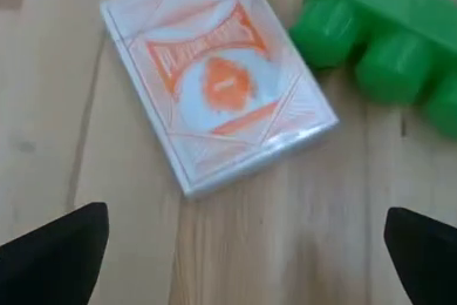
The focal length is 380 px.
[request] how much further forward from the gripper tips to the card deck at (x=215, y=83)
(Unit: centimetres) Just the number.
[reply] 5.6
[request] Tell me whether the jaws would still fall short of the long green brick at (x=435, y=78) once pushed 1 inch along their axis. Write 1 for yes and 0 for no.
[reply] 1
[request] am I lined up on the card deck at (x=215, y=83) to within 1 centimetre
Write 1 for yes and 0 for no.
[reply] 0
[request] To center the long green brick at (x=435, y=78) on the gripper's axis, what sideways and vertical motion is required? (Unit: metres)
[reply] right by 0.079, then up by 0.031
